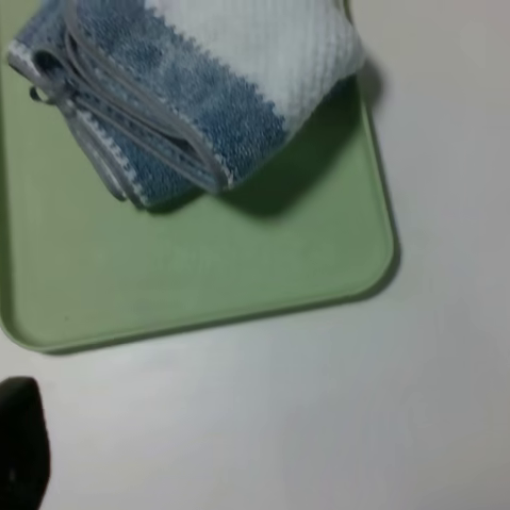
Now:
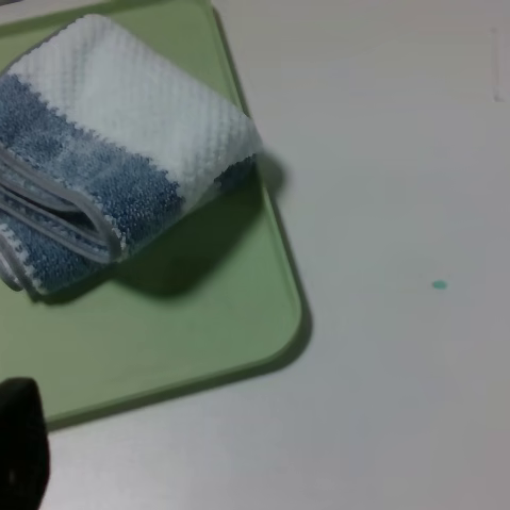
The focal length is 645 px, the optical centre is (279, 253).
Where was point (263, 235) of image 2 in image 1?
[358, 156]
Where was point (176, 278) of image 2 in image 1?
[271, 196]
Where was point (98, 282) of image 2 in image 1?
[197, 194]
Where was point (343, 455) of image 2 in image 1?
[421, 384]
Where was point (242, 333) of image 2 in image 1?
[334, 261]
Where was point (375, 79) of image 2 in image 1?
out of view
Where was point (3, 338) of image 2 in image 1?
[111, 244]
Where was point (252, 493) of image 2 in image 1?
[339, 409]
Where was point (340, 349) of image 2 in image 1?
[426, 285]
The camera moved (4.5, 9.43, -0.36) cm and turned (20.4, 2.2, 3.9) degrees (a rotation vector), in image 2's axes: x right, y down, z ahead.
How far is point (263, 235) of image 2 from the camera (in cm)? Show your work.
In image 1: (358, 156)
Lens distortion: small
With the camera's turn undone = (358, 156) rotated by (-20.4, -2.2, -3.9) degrees = (334, 384)
Shift in y = 384 − 235 = 149 px
Pixels from centre = 384 − 253 = 131 px
Depth = (focal length × move down − pixels from centre × move ahead) / shift = (645 × 9.43 − 131 × (-0.36)) / 149 = (6082.35 − (-47.16)) / 149 = 6129.51 / 149 = 41.1 cm
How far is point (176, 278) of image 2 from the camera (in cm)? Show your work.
In image 1: (271, 196)
Lens distortion: small
With the camera's turn undone = (271, 196) rotated by (-20.4, -2.2, -3.9) degrees = (249, 432)
Shift in y = 432 − 278 = 154 px
Pixels from centre = 432 − 253 = 179 px
Depth = (focal length × move down − pixels from centre × move ahead) / shift = (645 × 9.43 − 179 × (-0.36)) / 154 = (6082.35 − (-64.44)) / 154 = 6146.79 / 154 = 39.9 cm
